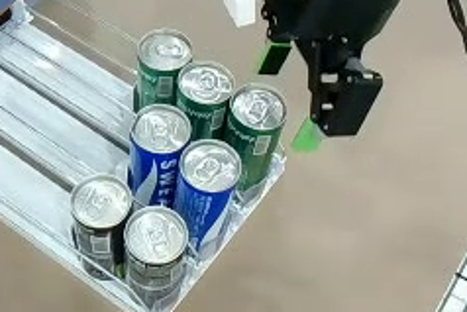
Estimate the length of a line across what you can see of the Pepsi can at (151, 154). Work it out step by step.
Physical size ~ 4.2 cm
Opposite edges: (131, 152), (179, 158)
Size in pixels = sqrt((179 - 131)**2 + (158 - 152)**2) = 48 px
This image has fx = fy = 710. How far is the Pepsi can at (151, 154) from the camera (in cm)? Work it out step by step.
Distance = focal length * physical size / size in pixels = 710 * 4.2 / 48 = 62.1 cm
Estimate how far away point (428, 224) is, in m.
0.734
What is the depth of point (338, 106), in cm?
52.5
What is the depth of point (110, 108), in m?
0.770
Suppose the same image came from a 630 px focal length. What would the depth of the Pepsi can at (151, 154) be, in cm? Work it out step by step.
Distance = focal length * physical size / size in pixels = 630 * 4.2 / 48 = 55.1 cm
